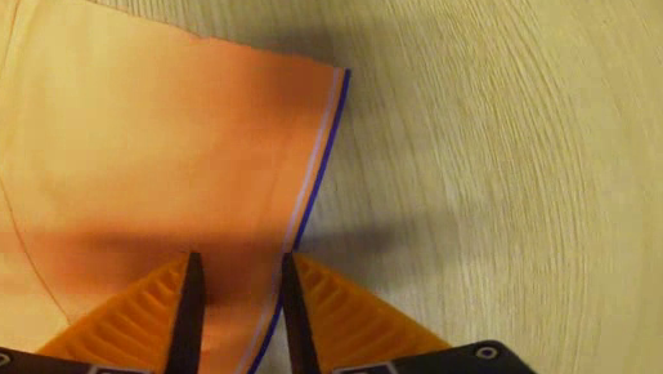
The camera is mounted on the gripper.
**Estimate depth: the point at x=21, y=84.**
12.3cm

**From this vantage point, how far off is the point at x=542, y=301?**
16.8cm

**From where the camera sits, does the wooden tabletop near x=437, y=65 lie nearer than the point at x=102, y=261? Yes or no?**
No

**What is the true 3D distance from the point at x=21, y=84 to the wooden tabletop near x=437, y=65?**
16.9cm

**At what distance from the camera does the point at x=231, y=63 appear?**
14.2cm

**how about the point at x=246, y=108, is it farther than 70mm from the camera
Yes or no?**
Yes

